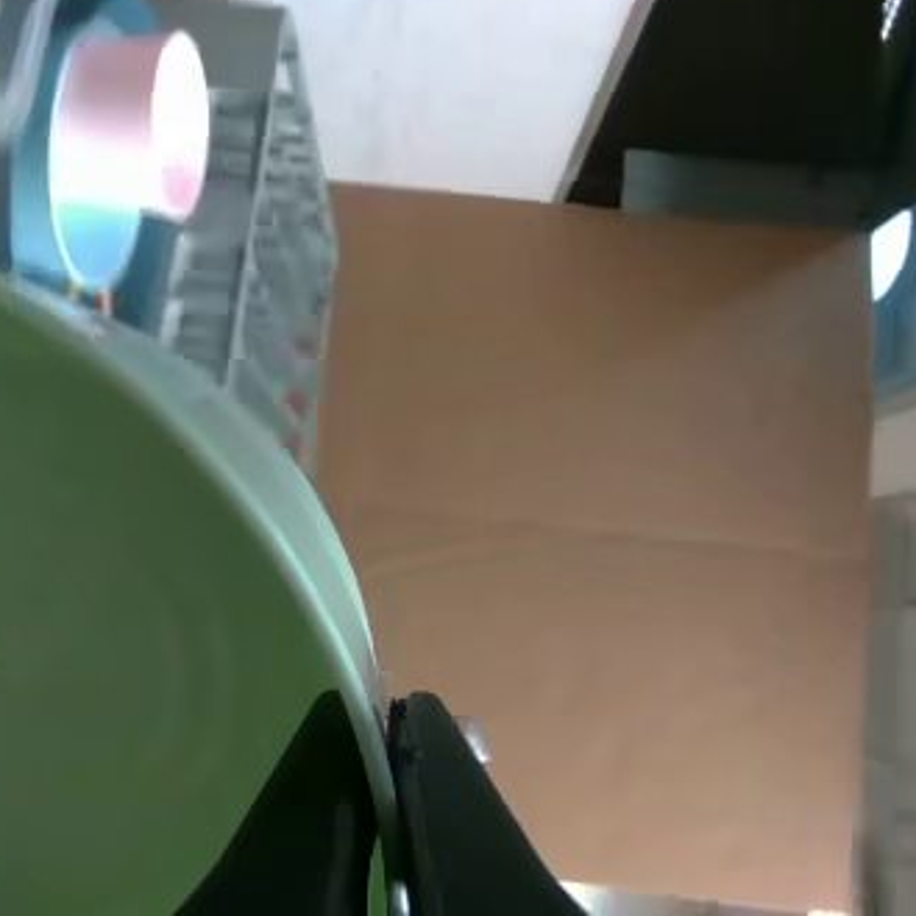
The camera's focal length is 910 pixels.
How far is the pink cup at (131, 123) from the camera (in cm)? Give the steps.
Real size ≈ 6.8 cm
Edge pixels: (125, 206), (138, 37)
Size in the image = √((138 - 125)² + (206 - 37)²) = 169 px
Distance from the camera = focal length · real size / size in the image = 910 · 6.8 / 169 = 36.6 cm
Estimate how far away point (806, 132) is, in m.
1.14
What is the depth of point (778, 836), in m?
1.09
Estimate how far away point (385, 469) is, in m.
1.15
